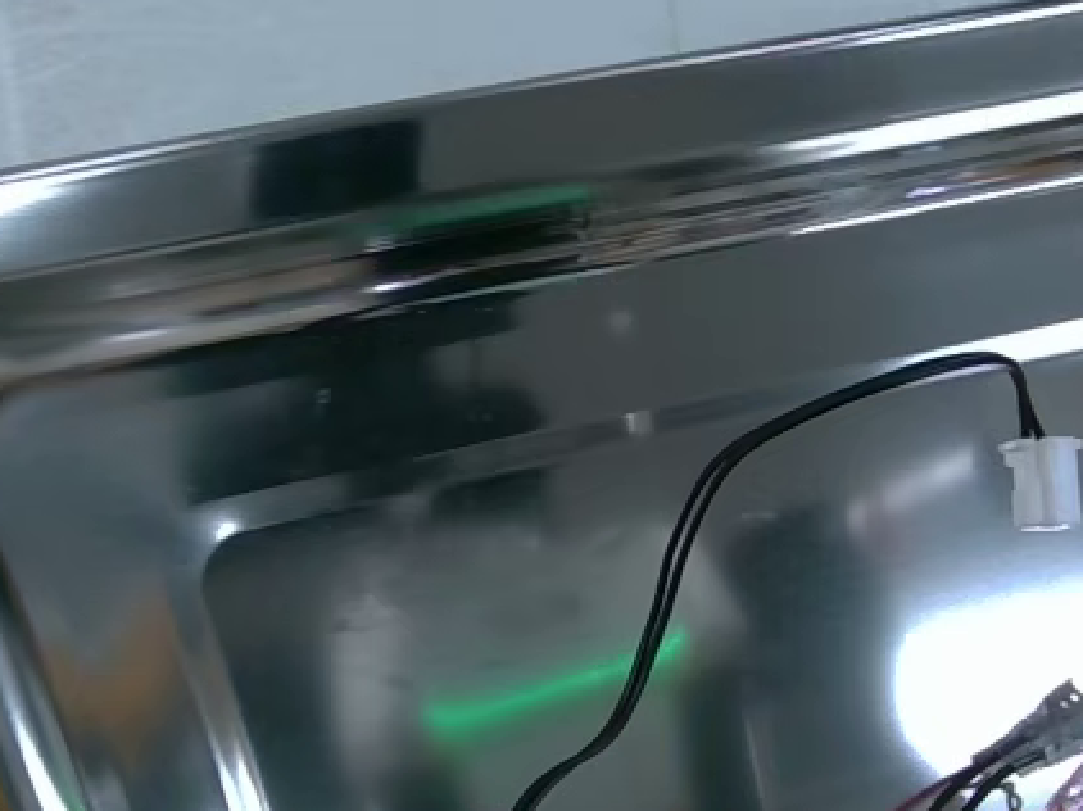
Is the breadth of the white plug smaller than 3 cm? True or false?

True

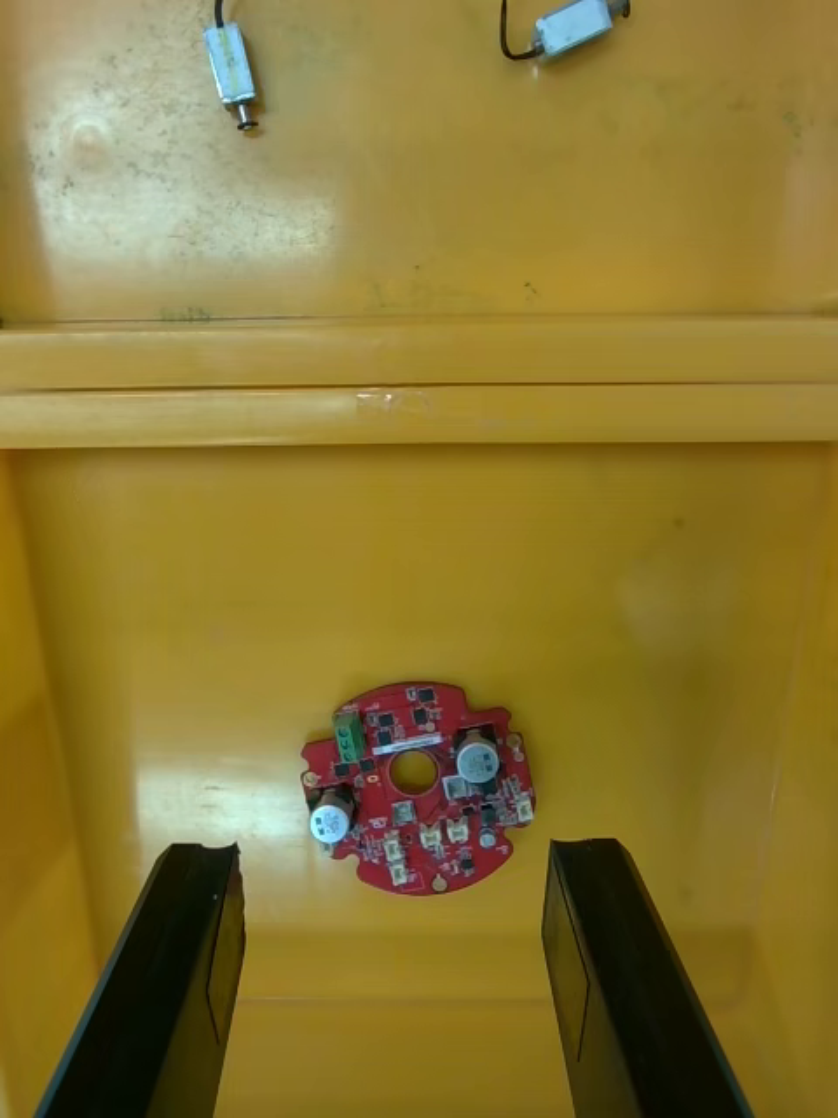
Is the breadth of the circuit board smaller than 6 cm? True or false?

False

